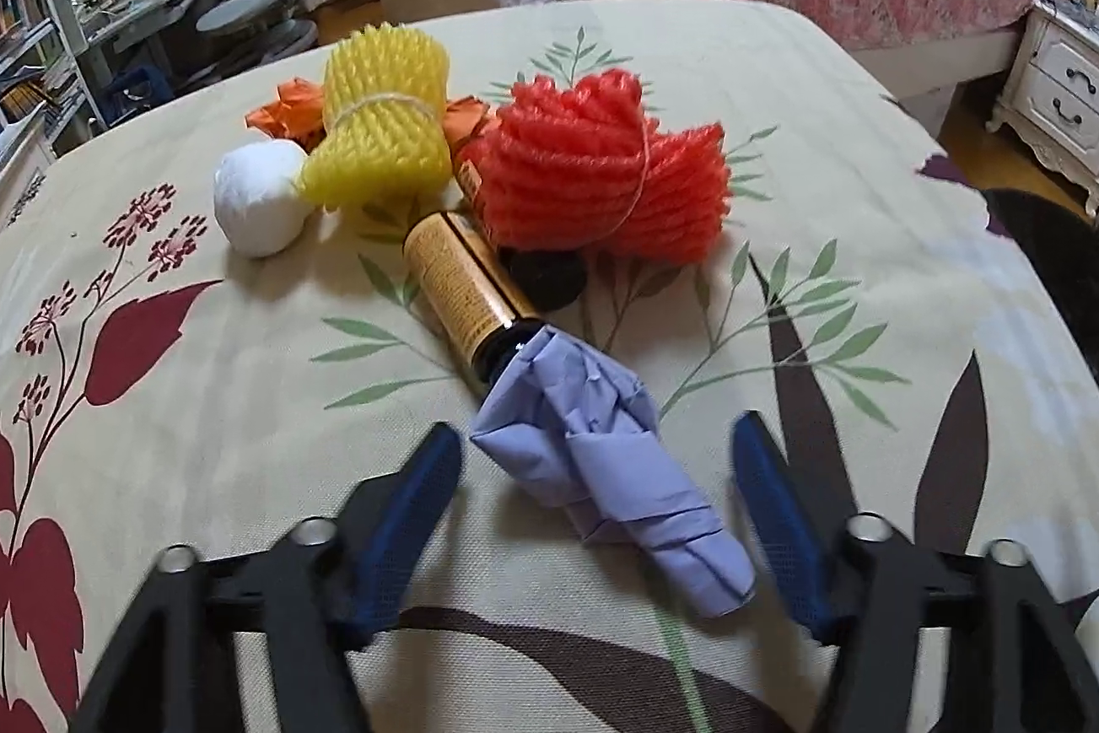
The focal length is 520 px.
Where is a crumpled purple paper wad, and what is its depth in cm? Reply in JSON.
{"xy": [617, 456], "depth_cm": 10.2}
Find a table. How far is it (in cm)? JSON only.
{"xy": [883, 136], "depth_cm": 22.7}
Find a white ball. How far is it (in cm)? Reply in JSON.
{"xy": [259, 199], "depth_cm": 14.9}
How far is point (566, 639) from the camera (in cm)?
9.9
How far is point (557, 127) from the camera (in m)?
0.12
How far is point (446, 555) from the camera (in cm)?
11.1
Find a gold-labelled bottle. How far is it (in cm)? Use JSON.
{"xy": [465, 292], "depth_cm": 13.6}
